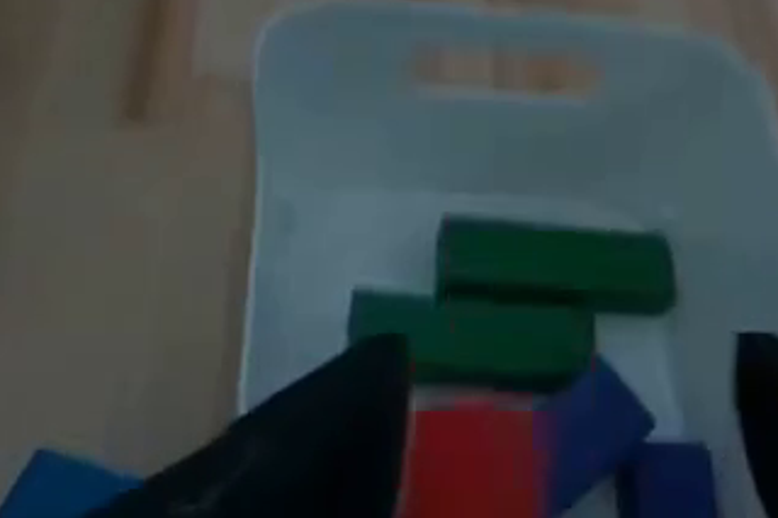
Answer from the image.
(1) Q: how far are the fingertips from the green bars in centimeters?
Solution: Around 13.7 cm.
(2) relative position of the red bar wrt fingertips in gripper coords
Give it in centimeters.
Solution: Left by 1.7 cm, down by 7.1 cm, forward by 6.0 cm.
